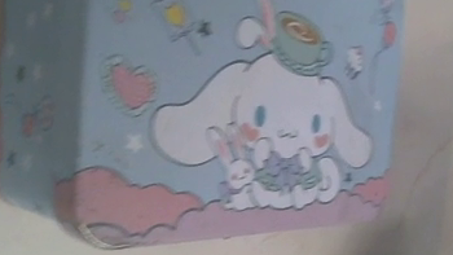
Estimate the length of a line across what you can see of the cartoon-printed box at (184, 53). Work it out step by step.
True size ≈ 18.0 cm
Edge pixels: (1, 42), (398, 68)
Apparent size = √((398 − 1)² + (68 − 42)²) = 398 px
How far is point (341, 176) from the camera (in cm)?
23.8
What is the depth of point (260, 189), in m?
0.20
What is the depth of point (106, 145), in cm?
14.8
